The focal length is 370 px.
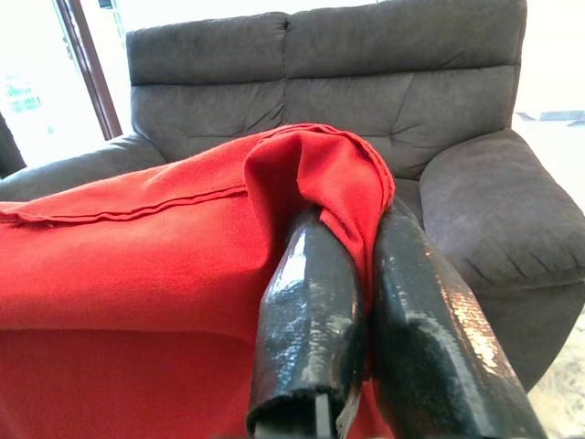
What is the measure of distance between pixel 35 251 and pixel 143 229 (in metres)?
0.034

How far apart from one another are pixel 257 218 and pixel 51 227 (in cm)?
7.3

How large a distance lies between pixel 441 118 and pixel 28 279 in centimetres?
107.2

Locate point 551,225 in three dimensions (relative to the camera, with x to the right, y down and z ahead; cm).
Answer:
(42.3, 1.5, 59.9)

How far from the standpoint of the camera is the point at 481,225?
644 millimetres

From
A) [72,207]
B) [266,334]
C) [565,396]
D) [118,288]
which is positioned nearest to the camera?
[266,334]

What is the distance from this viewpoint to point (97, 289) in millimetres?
88

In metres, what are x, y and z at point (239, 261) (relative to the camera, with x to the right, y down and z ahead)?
(-0.011, 0.010, 0.082)

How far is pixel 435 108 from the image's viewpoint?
1015 mm

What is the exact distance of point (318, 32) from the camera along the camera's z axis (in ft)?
3.547

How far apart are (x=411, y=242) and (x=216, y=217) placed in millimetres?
51

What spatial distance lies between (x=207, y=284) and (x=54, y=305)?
1.64 inches

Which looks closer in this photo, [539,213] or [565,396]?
[539,213]

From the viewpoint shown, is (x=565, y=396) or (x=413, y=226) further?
(x=565, y=396)

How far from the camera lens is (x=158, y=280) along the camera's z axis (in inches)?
3.30

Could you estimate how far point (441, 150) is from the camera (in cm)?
103.0

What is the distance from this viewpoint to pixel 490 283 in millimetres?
611

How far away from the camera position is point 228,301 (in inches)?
3.15

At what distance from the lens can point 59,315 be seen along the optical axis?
0.295 ft

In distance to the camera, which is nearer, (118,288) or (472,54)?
(118,288)

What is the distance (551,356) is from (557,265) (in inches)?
9.85

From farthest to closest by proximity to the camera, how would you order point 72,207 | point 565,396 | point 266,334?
1. point 565,396
2. point 72,207
3. point 266,334

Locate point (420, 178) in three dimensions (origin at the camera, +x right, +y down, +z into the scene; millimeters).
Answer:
(368, -107, 1062)
